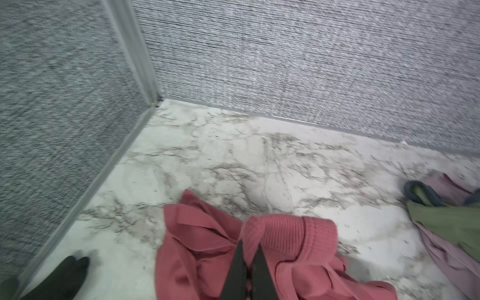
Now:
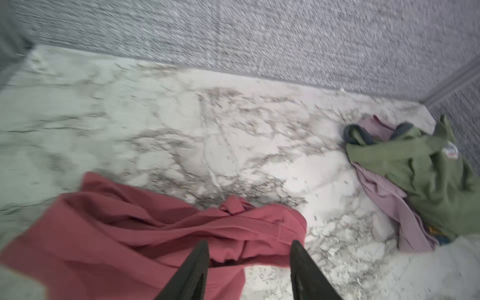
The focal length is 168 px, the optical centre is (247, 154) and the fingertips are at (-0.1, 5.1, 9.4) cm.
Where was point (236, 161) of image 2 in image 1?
[290, 199]
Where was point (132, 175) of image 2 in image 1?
[211, 196]
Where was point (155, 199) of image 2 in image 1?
[227, 219]
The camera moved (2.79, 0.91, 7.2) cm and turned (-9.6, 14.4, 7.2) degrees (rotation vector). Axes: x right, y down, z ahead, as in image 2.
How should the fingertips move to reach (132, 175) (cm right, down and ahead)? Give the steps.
In image 1: (211, 196)
Lens distortion: small
Without the rotation = (211, 196) rotated by (9.6, -14.4, -7.2) degrees = (170, 176)
Shift in x = 170 - 132 = 38 px
Pixels from centre = 170 - 247 = -77 px
Depth = (focal length × move right - pixels from centre × move ahead) / shift = (168 × 2.79 - (-77) × 7.2) / 38 = (468.72 - (-554.4)) / 38 = 1023.12 / 38 = 26.9 cm
Right of the camera ≈ -18.4 cm
Down from the camera ≈ 3.2 cm
Offset = (right, down, depth) - fingertips = (-18.4, 3.2, 26.9) - (-0.1, 5.1, 9.4) = (-18.3, -1.9, 17.5) cm
Between the fingers? no
